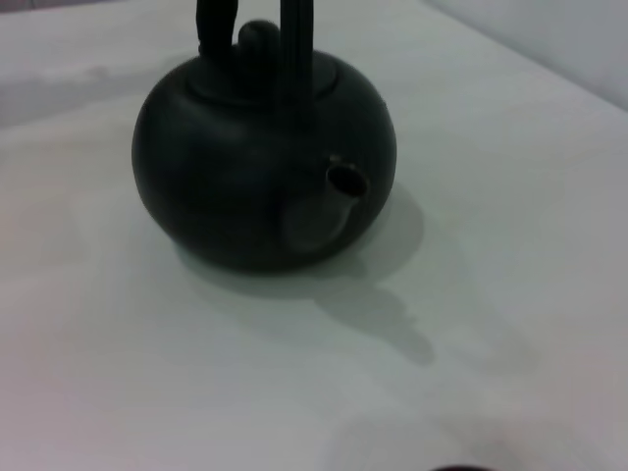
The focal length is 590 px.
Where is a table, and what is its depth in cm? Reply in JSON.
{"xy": [509, 196], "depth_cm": 35.2}
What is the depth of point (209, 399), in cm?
24.0
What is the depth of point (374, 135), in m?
0.274
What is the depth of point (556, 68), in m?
0.490
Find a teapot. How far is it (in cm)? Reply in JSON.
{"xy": [263, 167], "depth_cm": 24.5}
